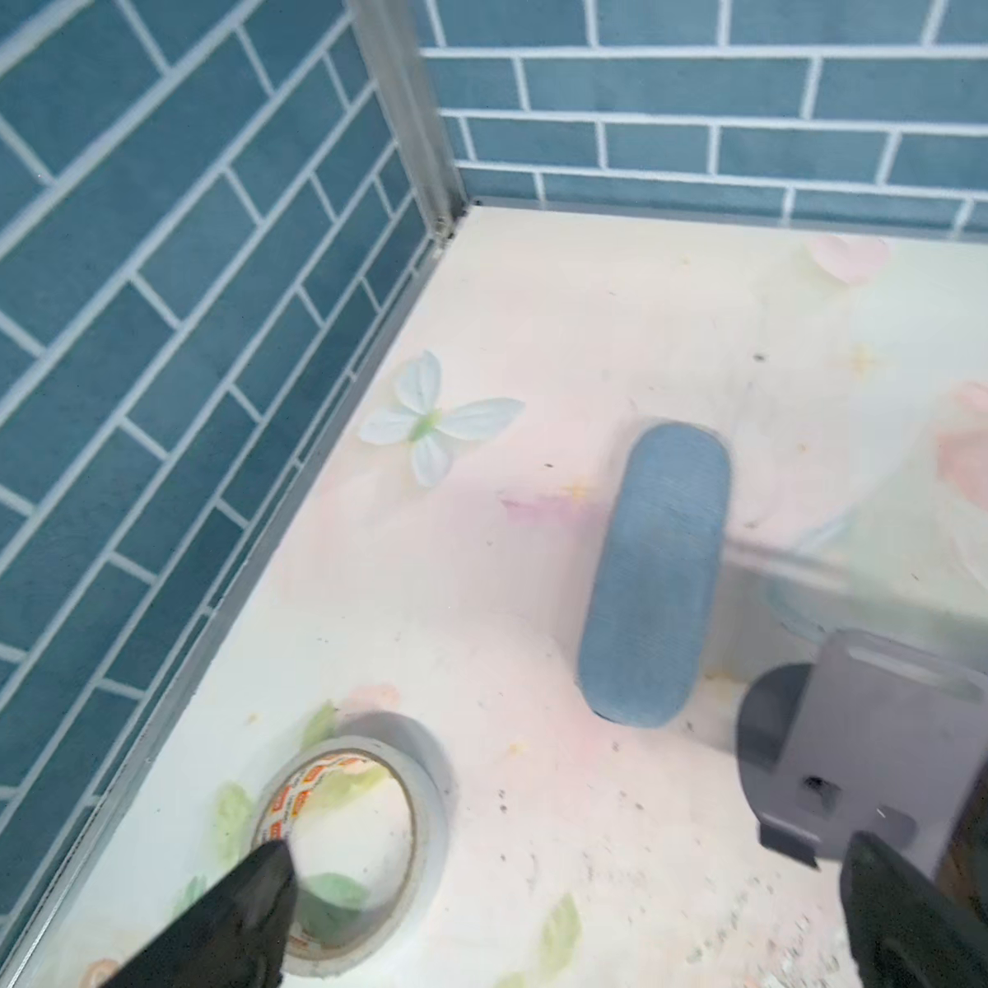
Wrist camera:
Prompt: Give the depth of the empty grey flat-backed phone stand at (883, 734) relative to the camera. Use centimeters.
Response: About 19.1 cm from the camera.

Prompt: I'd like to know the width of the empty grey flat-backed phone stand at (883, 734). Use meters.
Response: Somewhere near 0.103 m.

